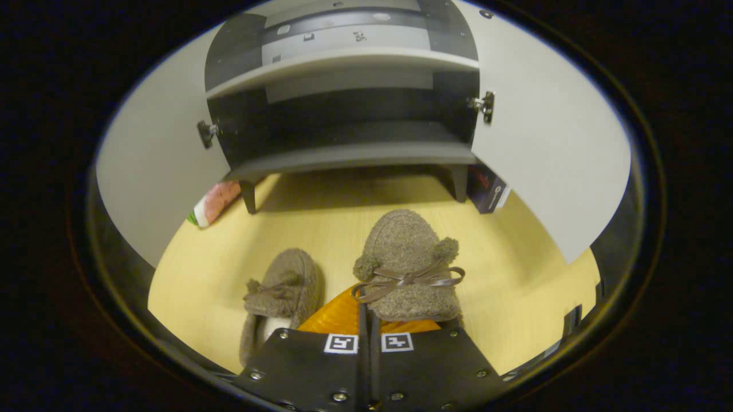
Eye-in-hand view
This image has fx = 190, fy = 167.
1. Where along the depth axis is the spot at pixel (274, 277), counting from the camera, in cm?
Approximately 18 cm.
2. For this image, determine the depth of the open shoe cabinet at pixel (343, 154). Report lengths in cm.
28 cm, roughly.
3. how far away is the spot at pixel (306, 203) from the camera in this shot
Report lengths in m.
Somewhere near 0.37 m.
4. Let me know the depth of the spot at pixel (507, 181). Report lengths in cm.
Approximately 19 cm.
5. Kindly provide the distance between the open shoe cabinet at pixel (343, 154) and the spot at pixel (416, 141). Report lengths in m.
It's about 0.15 m.
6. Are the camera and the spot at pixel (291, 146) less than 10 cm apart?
no
